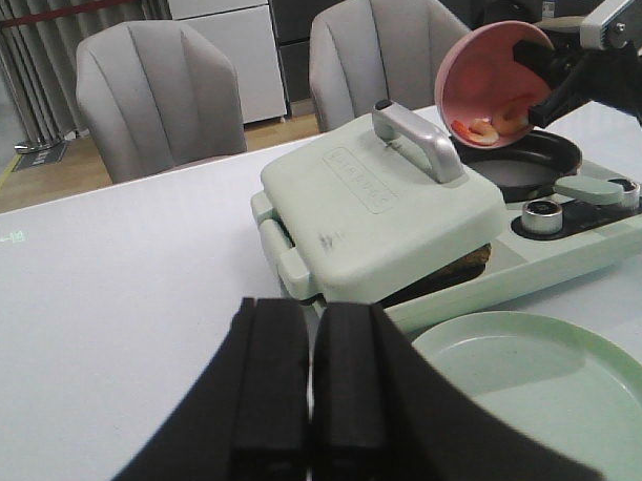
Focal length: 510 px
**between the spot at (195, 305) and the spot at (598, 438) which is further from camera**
Depth comparison of the spot at (195, 305) and the spot at (598, 438): the farther is the spot at (195, 305).

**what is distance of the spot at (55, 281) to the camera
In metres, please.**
The range from the camera to the spot at (55, 281) is 0.629 m.

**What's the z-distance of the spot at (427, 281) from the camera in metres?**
The depth of the spot at (427, 281) is 0.428 m.

